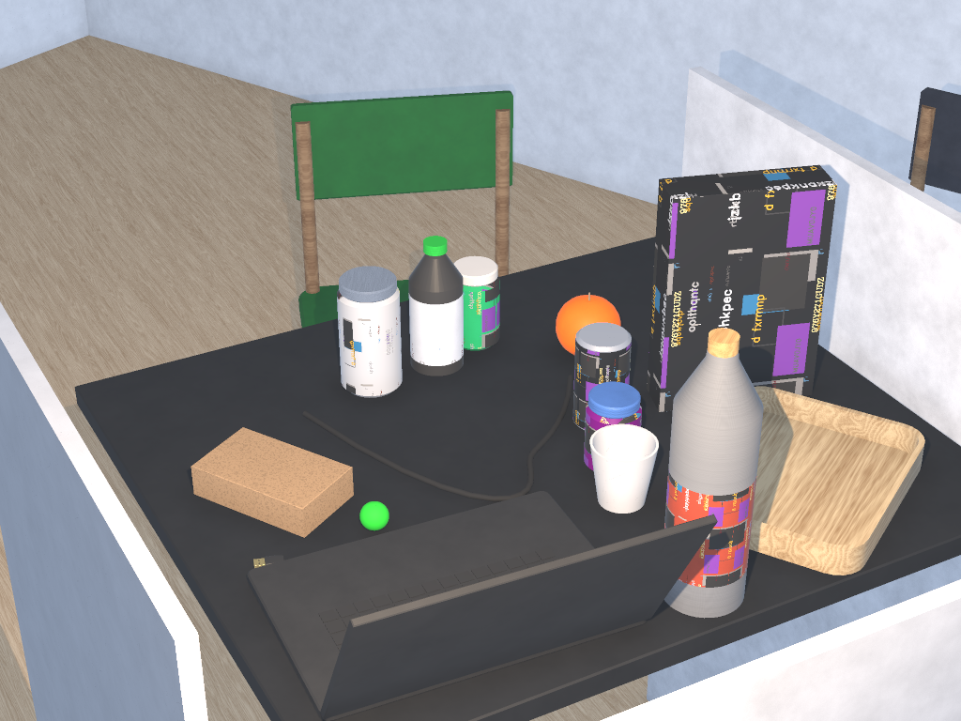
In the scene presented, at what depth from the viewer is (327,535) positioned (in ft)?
6.03

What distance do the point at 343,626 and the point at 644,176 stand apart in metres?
3.14

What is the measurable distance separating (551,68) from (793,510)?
9.850 ft

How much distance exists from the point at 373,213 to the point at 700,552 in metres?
3.07

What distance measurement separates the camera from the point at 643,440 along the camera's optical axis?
6.171ft

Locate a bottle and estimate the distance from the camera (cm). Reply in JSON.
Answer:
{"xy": [714, 476], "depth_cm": 162.6}

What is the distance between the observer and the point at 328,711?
5.139 ft

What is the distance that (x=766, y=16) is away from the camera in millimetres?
4227

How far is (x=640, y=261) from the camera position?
7.836ft

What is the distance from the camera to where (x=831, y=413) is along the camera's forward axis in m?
2.00

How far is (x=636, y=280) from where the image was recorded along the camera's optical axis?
234.0 cm

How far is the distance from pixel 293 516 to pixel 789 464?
22.89 inches

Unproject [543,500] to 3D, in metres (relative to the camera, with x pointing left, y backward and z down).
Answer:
(-0.071, -1.872, 0.157)

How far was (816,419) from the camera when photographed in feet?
6.61

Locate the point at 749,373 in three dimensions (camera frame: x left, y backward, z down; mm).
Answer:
(-330, -2045, 16)

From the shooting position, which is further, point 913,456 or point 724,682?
point 913,456

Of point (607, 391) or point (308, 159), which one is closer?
point (607, 391)

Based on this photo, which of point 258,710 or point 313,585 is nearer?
point 313,585
